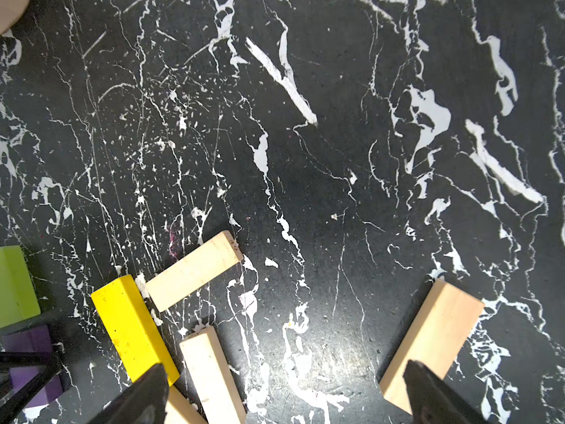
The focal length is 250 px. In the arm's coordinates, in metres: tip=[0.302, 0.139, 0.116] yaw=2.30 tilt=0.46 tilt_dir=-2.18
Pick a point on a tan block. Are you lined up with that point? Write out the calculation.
Tan block: pixel (432, 338)
Spot straight below the gripper: (306, 297)
Offset right in the image: about 0.088 m
Offset up in the image: about -0.020 m
Image right, in the arm's axes = (cos(yaw), sin(yaw)) = (cos(2.30), sin(2.30)) = (-0.666, 0.746)
Image up, in the arm's axes = (-sin(yaw), cos(yaw)) = (-0.746, -0.666)
Move = offset right * image right + offset up * image up = 0.088 * (-0.666, 0.746) + (-0.020) * (-0.746, -0.666) = (-0.044, 0.079) m
Goal = tip + move = (0.302, 0.139) + (-0.044, 0.079) = (0.258, 0.218) m
Distance to move = sqrt((-0.044)^2 + 0.079^2) = 0.090 m
Lined up (within 0.02 m)? 0.090 >= 0.02, so no
